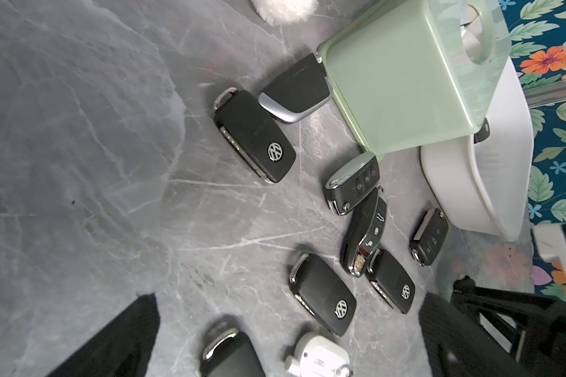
### How far away along the pointing direction is the black car key seen at x=246, y=125 from the gripper fingertips?
(A) 75mm (B) 110mm (C) 161mm
B

### how to center the jaws on the black car key seen at x=246, y=125? left or right, up or down, how much
(A) right: 32mm, then up: 21mm (B) left: 32mm, then up: 21mm (C) left: 32mm, then down: 21mm (D) right: 32mm, then down: 21mm
B

### Estimate the gripper-frame move that brings the fingertips to the little white fob.
(A) right: 18mm, then up: 126mm, then forward: 51mm (B) right: 18mm, then down: 126mm, then forward: 51mm
B

